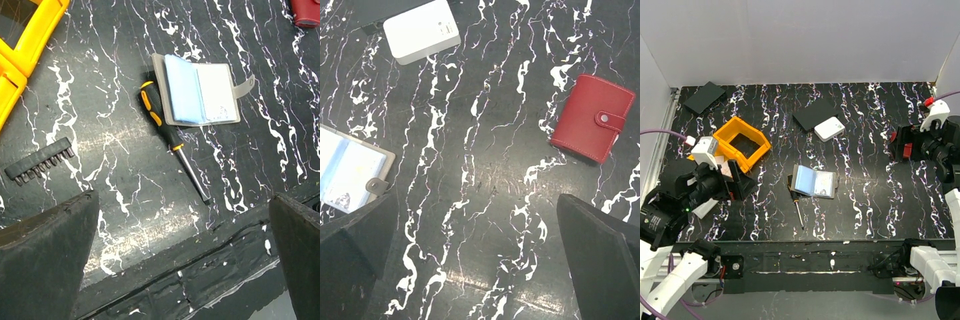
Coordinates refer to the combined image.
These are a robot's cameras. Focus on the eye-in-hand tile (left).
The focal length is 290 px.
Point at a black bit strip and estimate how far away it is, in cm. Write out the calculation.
Position in the image: (40, 160)
Edges: (35, 152), (45, 170)
Apparent size = √((45 - 35)² + (170 - 152)²) = 21 px
True size ≈ 2.5 cm
Distance = focal length · true size / apparent size = 290 · 2.5 / 21 = 34.5 cm
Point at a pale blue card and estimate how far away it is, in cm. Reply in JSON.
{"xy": [183, 87], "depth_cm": 41.6}
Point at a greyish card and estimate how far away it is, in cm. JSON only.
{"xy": [218, 93], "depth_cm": 46.7}
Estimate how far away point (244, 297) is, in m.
0.449
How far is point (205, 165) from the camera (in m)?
0.451
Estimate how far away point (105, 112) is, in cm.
39.0
